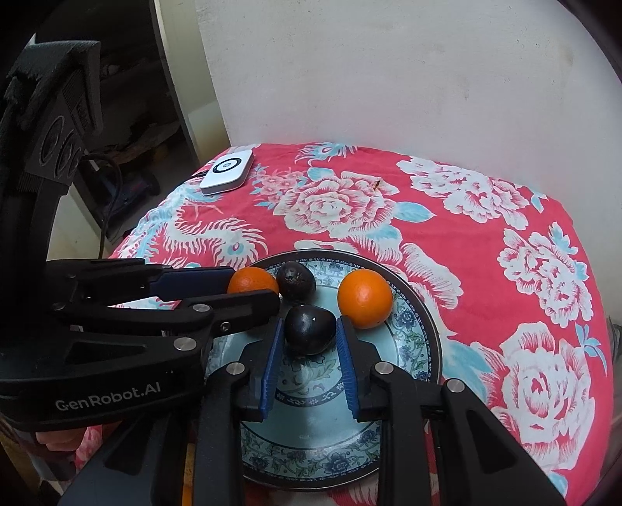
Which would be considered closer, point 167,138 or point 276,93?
point 276,93

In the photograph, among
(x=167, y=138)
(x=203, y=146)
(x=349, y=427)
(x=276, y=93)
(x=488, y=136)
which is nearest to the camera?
(x=349, y=427)

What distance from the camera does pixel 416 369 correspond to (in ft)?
0.355

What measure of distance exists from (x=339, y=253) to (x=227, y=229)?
11.8cm

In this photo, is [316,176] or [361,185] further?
[316,176]

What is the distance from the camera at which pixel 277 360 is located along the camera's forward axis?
0.094 metres

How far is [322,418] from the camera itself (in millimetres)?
103

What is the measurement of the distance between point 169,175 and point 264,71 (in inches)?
72.85

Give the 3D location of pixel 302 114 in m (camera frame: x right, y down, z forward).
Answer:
(-0.013, -0.209, 0.294)

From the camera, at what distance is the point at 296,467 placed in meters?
0.082

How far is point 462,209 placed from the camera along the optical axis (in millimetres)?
200

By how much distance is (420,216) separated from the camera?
0.654 ft

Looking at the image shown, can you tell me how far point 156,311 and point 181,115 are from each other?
1461 millimetres

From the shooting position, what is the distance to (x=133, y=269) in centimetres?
10.7

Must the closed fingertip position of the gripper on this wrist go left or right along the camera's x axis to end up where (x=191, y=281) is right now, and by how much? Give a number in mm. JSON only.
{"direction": "left", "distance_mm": 72}

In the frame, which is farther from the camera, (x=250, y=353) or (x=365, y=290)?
(x=365, y=290)

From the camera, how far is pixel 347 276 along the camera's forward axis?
13.3cm

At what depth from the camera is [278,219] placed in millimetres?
219

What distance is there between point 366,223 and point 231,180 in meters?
0.167

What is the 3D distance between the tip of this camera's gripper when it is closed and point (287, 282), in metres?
0.031

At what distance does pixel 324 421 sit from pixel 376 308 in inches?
2.54

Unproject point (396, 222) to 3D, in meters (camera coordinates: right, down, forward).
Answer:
(0.073, -0.034, 0.197)

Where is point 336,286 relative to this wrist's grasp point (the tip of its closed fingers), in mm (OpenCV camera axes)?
(15, -21, 26)

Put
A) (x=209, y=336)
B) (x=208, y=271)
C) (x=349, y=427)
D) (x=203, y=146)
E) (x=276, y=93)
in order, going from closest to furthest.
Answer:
(x=209, y=336) < (x=349, y=427) < (x=208, y=271) < (x=276, y=93) < (x=203, y=146)

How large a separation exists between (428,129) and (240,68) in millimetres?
282

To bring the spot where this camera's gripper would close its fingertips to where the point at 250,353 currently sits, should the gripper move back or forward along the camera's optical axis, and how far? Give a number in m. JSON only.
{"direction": "back", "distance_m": 0.041}

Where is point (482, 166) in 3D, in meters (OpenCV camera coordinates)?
(0.223, -0.126, 0.236)
